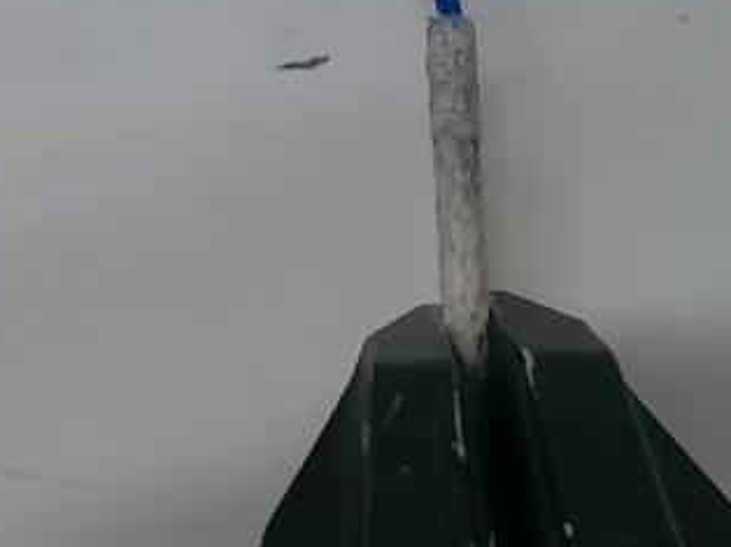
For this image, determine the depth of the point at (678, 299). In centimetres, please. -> 10.0 cm.
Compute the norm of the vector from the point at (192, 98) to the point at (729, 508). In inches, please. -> 3.0 in.
